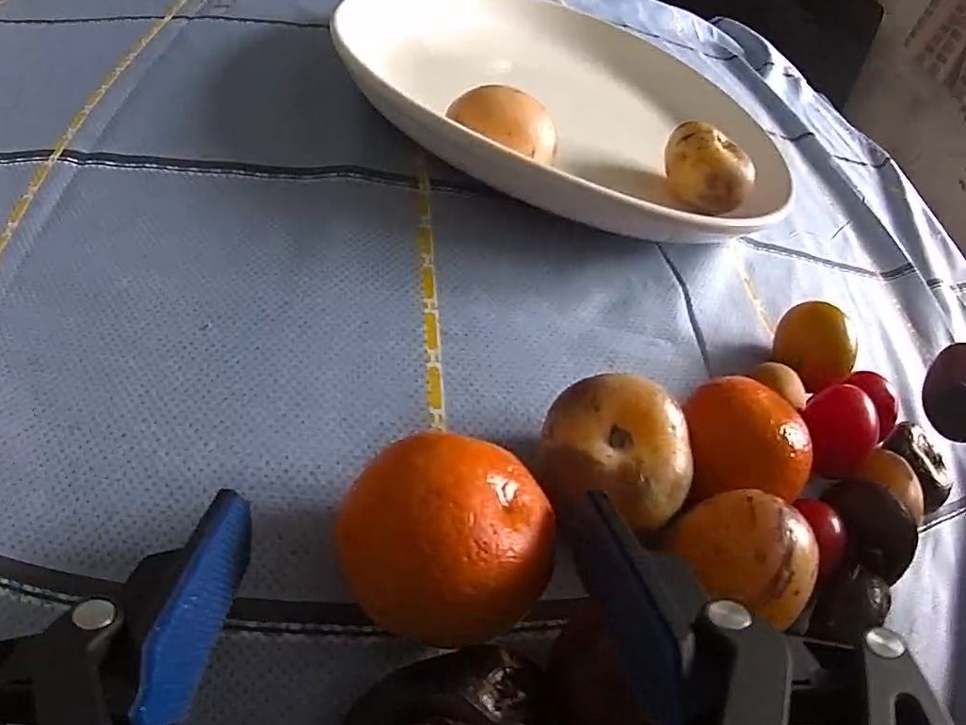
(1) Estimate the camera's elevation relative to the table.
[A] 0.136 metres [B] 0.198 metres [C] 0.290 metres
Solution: A
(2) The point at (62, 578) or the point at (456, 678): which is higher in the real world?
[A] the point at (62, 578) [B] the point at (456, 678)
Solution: B
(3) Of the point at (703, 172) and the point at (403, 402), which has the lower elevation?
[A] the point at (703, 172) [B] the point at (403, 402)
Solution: B
